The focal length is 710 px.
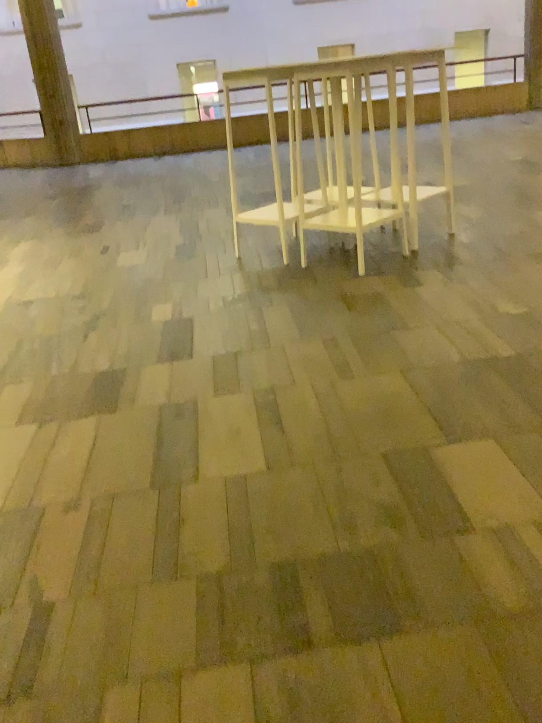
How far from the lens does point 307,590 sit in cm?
173

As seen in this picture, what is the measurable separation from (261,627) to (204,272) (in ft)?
9.95

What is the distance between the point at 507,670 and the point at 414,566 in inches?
14.4

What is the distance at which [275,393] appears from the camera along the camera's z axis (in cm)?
277

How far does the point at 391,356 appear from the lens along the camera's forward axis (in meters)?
2.97

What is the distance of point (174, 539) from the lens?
197 cm

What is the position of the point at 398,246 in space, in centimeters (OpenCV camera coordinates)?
(80, -73, 443)

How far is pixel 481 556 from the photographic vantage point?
5.80 ft

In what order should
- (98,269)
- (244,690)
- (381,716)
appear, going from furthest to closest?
(98,269) → (244,690) → (381,716)

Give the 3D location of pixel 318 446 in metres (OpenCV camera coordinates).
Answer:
(0.16, 0.28, 2.36)

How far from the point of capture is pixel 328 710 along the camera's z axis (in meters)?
1.40

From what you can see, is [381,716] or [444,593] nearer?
[381,716]

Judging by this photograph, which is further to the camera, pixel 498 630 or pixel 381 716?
pixel 498 630

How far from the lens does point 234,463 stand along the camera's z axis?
7.59 ft

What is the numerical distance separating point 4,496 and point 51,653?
787 millimetres

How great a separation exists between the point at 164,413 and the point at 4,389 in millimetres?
862

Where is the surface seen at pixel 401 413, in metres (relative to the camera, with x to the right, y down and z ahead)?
(0.46, 0.18, 2.51)

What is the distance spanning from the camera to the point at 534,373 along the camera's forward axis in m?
2.67

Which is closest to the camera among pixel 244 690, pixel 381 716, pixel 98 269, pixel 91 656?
pixel 381 716

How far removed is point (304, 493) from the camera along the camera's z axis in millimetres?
2112

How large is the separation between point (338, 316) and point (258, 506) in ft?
5.20

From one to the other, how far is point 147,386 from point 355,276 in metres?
1.57
